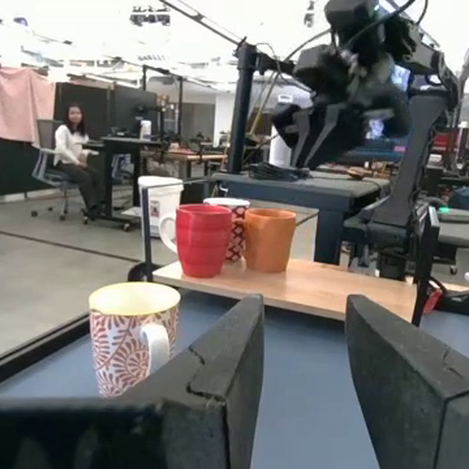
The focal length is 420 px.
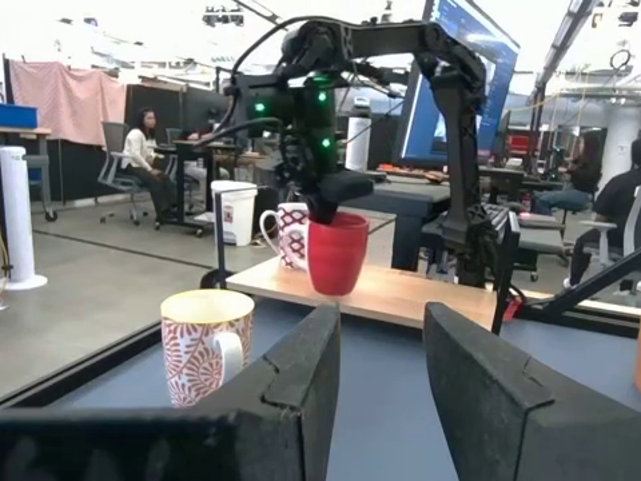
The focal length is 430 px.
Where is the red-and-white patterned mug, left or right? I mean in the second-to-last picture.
left
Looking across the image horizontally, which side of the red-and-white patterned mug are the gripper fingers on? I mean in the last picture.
right
